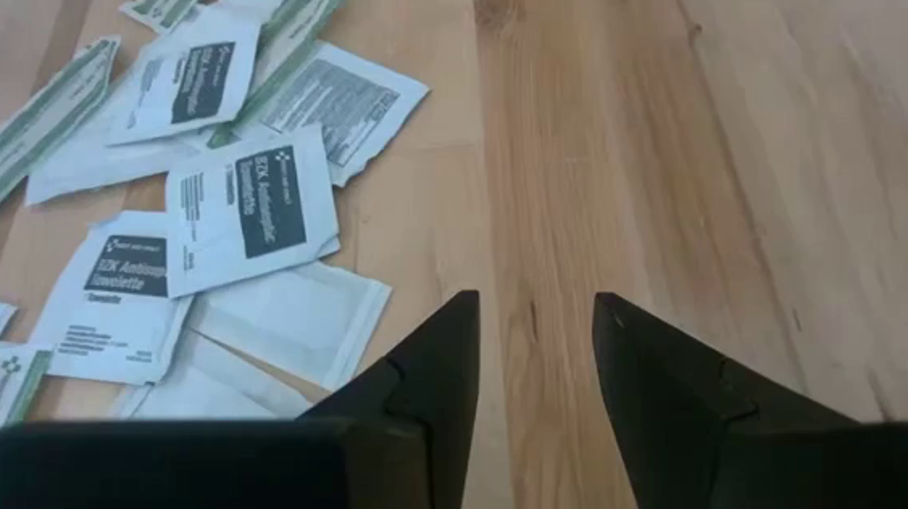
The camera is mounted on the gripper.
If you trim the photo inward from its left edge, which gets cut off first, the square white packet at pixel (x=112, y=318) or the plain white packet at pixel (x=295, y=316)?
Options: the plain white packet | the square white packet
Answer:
the square white packet
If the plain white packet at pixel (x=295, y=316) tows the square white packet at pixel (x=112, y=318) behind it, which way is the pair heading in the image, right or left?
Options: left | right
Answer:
right
